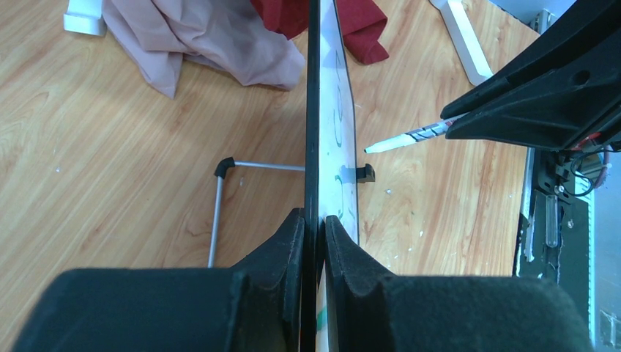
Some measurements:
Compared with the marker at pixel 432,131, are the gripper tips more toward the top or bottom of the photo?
Bottom
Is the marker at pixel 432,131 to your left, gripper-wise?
No
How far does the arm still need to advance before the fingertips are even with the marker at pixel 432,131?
9.3 cm
